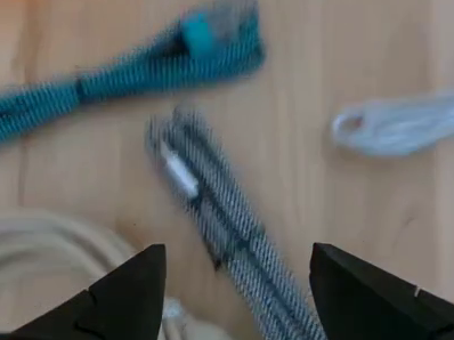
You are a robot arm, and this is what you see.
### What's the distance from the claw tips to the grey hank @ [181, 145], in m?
0.068 m.

